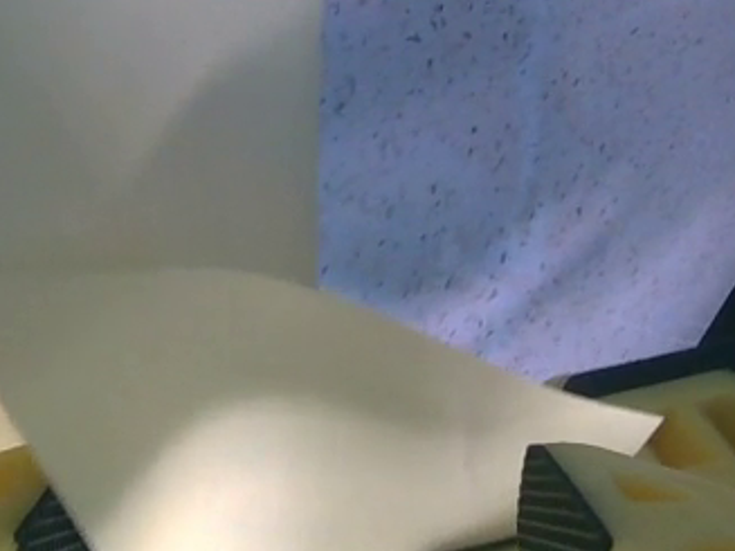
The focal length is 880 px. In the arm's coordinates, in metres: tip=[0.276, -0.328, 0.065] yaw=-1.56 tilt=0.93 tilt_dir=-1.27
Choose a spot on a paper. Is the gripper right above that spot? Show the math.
Paper: at (257, 435)
Spot straight below the gripper: (183, 423)
Offset right in the picture: about 0.011 m
Offset up in the picture: about -0.006 m
Picture right, in the arm's axes = (cos(yaw), sin(yaw)) = (cos(-1.56), sin(-1.56)) = (0.011, -1.000)
Picture up, in the arm's axes = (-sin(yaw), cos(yaw)) = (1.000, 0.011)
Move = offset right * picture right + offset up * picture up = 0.011 * (0.011, -1.000) + (-0.006) * (1.000, 0.011) = (-0.006, -0.011) m
New position = tip + move = (0.276, -0.328) + (-0.006, -0.011) = (0.270, -0.339) m
Distance to move = sqrt((-0.006)^2 + (-0.011)^2) = 0.013 m
Lined up (within 0.02 m)? 0.013 < 0.02, so yes
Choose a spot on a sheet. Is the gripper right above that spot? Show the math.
Sheet: at (97, 32)
Spot straight below the gripper: (183, 423)
Offset right in the picture: about 0.015 m (measured in the arm's xy plane; from this camera angle, the point appears left of the landing spot)
Offset up in the picture: about 0.044 m
Picture right, in the arm's axes = (cos(yaw), sin(yaw)) = (cos(-1.56), sin(-1.56)) = (0.011, -1.000)
Picture up, in the arm's axes = (-sin(yaw), cos(yaw)) = (1.000, 0.011)
Move = offset right * picture right + offset up * picture up = 0.015 * (0.011, -1.000) + 0.044 * (1.000, 0.011) = (0.044, -0.015) m
New position = tip + move = (0.276, -0.328) + (0.044, -0.015) = (0.320, -0.343) m
Distance to move = sqrt(0.044^2 + (-0.015)^2) = 0.046 m
Lined up (within 0.02 m)? 0.046 >= 0.02, so no
